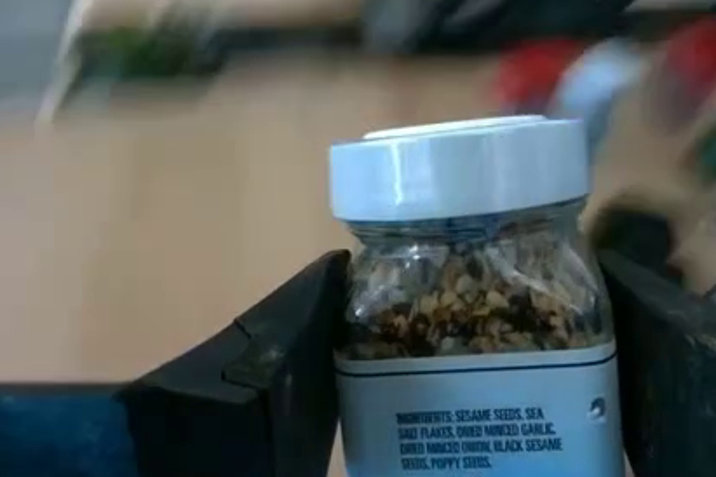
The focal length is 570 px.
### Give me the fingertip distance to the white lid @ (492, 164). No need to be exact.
3cm

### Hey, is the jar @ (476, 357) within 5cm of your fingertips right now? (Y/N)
Y

